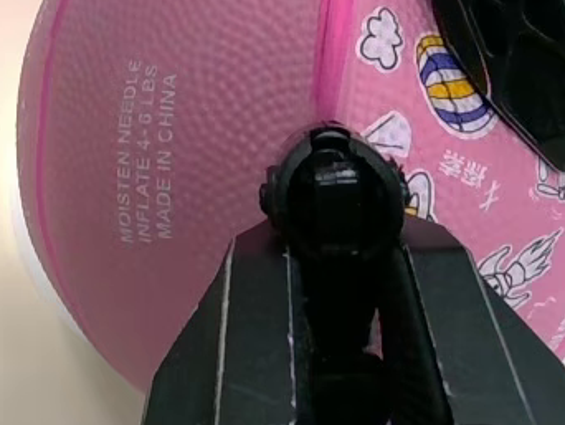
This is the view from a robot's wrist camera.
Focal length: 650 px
spatial distance the black fitting @ (331, 207) to the spot at pixel (68, 258) - 72 mm
deeper object, the spot at pixel (47, 210) vs the black fitting @ (331, 207) - The spot at pixel (47, 210)
the spot at pixel (306, 86)/the spot at pixel (489, 339) closer to camera - The spot at pixel (489, 339)
the spot at pixel (266, 229) camera distance - 88 mm
